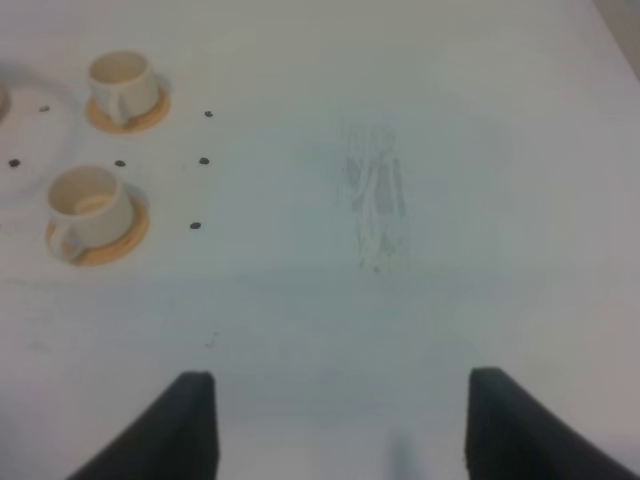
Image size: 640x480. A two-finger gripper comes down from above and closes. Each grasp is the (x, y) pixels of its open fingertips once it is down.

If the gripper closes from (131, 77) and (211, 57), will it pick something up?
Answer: No

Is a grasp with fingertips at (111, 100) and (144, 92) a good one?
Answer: No

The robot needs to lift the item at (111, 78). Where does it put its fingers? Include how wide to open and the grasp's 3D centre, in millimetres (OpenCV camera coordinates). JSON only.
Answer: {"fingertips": [[83, 106], [170, 86]], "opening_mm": 77, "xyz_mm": [-169, -132, 541]}

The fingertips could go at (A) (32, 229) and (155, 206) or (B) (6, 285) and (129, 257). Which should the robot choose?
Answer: A

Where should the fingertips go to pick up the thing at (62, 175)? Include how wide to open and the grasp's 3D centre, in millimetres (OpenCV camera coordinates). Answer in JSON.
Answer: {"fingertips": [[29, 244], [145, 200]], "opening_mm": 85, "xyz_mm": [-167, -17, 445]}

